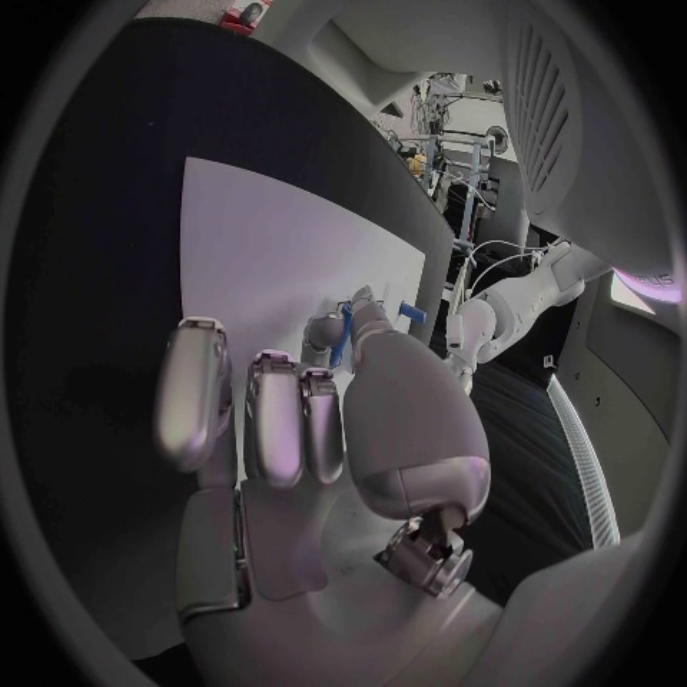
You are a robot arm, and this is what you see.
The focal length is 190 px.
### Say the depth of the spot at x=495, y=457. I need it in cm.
100.2 cm

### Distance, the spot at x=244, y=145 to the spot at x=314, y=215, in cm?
6.4 cm

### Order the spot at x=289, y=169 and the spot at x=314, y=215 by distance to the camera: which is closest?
The spot at x=289, y=169

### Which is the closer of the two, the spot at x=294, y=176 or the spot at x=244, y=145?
The spot at x=244, y=145

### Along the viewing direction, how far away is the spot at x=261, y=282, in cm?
11.6 cm

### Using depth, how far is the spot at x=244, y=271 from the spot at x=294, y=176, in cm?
6.0 cm

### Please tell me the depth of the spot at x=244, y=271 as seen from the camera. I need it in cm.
10.5 cm

